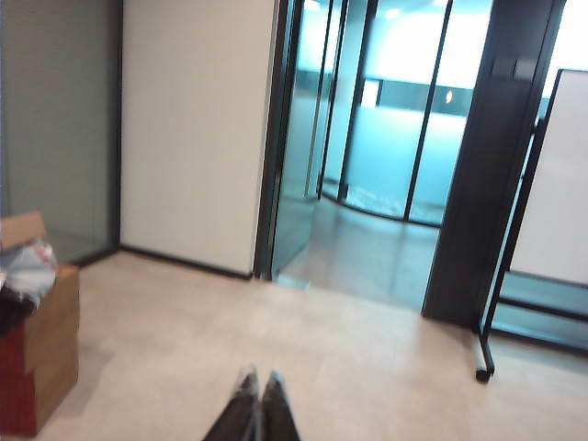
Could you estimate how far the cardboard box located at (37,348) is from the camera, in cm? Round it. About 128 cm.
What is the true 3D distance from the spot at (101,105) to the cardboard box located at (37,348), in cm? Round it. About 169 cm.
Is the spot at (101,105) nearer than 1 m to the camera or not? No.
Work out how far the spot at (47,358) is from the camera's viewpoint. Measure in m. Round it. About 1.34 m.
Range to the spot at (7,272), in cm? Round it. About 117 cm.
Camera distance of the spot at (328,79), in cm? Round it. About 319 cm.
